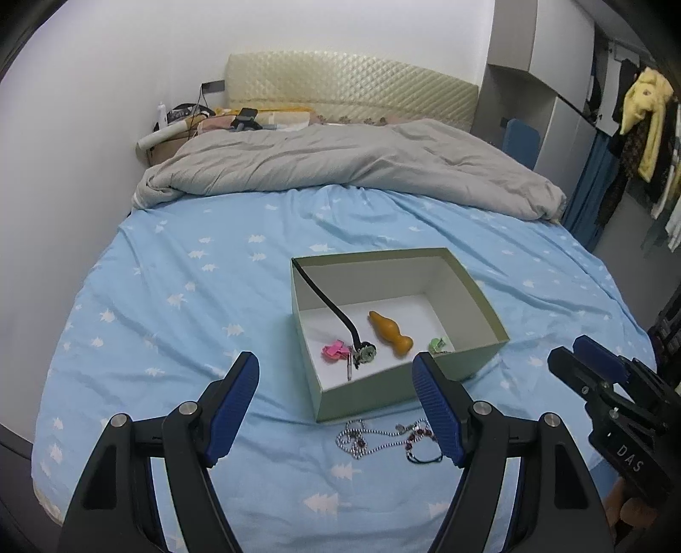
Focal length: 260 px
Query: Find the distance between the point at <547, 231> and the camera.
Result: The range from the camera to the point at <547, 231> is 74.3 cm.
Query: What's the camera depth reading for the point at <456, 143>?
Result: The point at <456, 143> appears at a camera distance of 100.2 cm.
Query: Of the two, the point at <437, 80> and the point at <404, 186>, which one is farther back?
Result: Between the point at <404, 186> and the point at <437, 80>, the one that lies farther from the camera is the point at <437, 80>.
Query: How far does the point at <173, 358> lie from the point of view of this shot?
Result: The camera depth at the point at <173, 358> is 31.5 cm.
Query: Where along the depth axis is the point at <387, 319>, counting from the camera?
Result: Judging by eye, the point at <387, 319> is 38.5 cm from the camera.
Query: Give me the range from the camera to the point at <496, 178>.
Result: The depth of the point at <496, 178> is 83.8 cm.
Query: distance the point at <456, 143> and the point at <437, 80>
Result: Taking depth into account, the point at <456, 143> and the point at <437, 80> are 81.7 cm apart.
Query: Determine the distance from the point at <173, 358> to the point at <547, 231>.
Result: distance from the point at <173, 358> to the point at <547, 231> is roughly 117.0 cm
